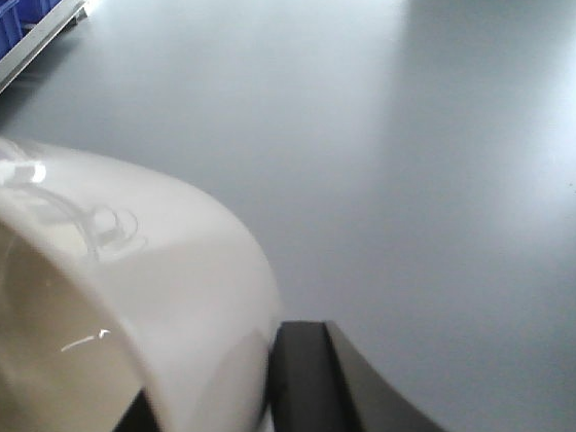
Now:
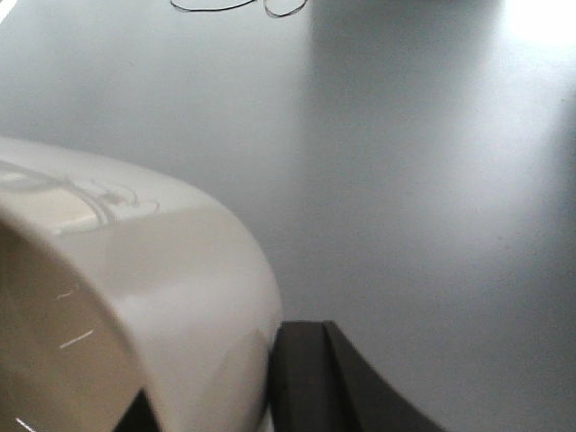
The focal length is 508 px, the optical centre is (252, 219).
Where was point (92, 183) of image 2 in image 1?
moved
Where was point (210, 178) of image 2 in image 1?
[300, 115]
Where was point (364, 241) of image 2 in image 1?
[437, 178]
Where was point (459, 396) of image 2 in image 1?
[507, 310]
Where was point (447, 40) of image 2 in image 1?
[546, 14]
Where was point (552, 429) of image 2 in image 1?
out of view
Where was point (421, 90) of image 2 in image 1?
[512, 55]
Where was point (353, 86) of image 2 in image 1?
[445, 48]
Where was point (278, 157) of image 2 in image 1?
[365, 103]
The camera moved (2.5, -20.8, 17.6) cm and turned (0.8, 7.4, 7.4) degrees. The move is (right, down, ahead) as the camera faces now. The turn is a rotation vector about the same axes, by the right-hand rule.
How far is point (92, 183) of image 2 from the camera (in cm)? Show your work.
Same point in image 1: it moved, so can't triangulate
Depth ≈ 10.5 cm
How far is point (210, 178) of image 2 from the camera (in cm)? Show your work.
Same point in image 1: (300, 115)
Lens distortion: small
Corrected for the turn = (300, 115) rotated by (-0.8, -7.4, -7.4) degrees = (221, 122)
Parallax in y = 122 − 178 = -56 px
Pixels from centre = 122 − 219 = -97 px
Depth = (focal length × move down − pixels from centre × move ahead) ÷ parallax = (508 × (-20.8) − (-97) × 17.6) ÷ (-56) = (-10566.4 − (-1707.2)) ÷ (-56) = -8859.2 ÷ (-56) = 158.2 cm
